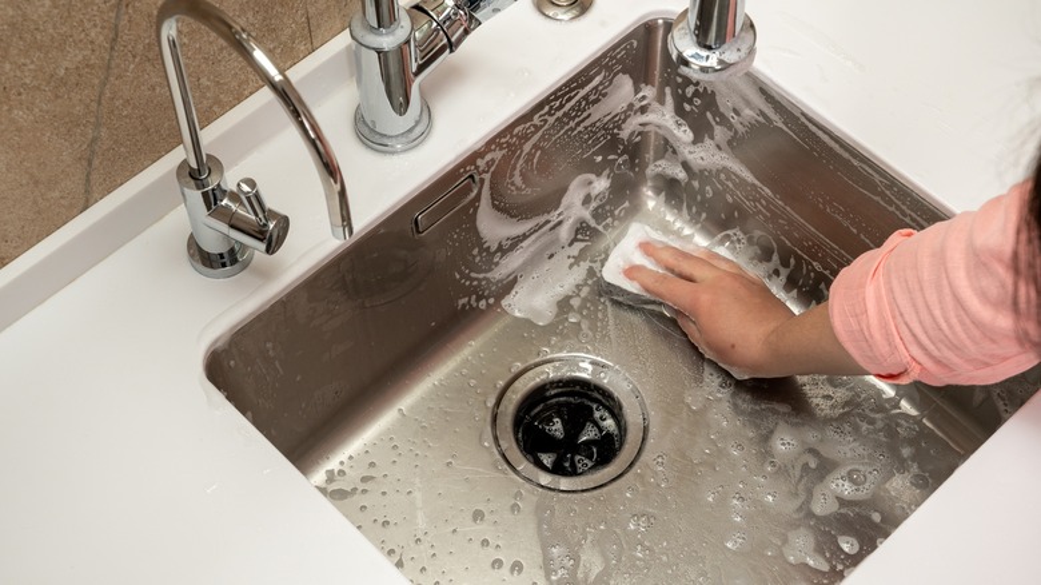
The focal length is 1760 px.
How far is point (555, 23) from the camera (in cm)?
133.5
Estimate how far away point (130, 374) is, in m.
1.161
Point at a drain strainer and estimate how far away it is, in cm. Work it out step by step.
Location: (570, 422)
Edge pixels: (494, 426), (645, 420)
Apparent size = sqrt((645 - 494)^2 + (426 - 420)^2) = 151 px
Actual size: about 11.8 cm
Depth = focal length * actual size / apparent size = 1760 * 11.8 / 151 = 137.5 cm
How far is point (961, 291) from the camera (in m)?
1.136
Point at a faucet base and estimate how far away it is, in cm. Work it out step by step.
Location: (712, 56)
Edge pixels: (669, 48), (754, 55)
Apparent size = sqrt((754 - 669)^2 + (55 - 48)^2) = 85 px
Actual size: about 5.5 cm
Depth = focal length * actual size / apparent size = 1760 * 5.5 / 85 = 113.9 cm
